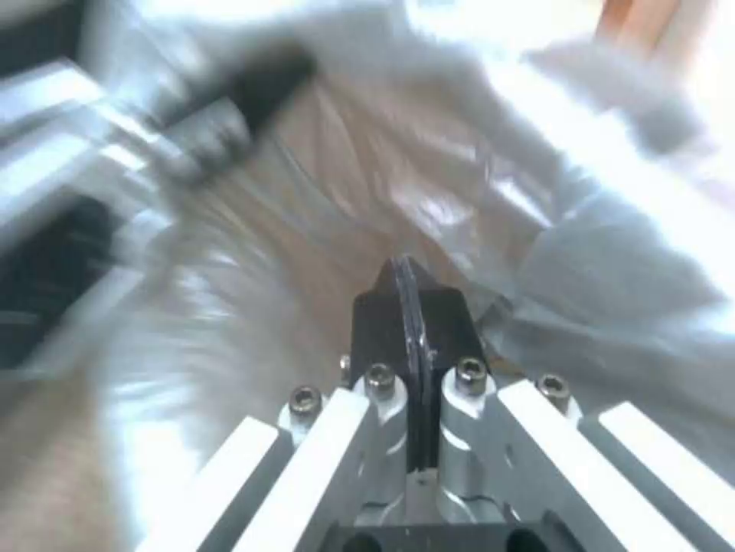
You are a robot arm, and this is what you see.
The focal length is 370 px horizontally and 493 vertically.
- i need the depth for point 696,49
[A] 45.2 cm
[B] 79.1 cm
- A
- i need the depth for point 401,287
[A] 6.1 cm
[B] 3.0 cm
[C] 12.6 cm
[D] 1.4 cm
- C
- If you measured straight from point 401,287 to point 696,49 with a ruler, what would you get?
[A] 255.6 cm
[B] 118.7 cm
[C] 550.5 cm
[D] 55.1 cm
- D
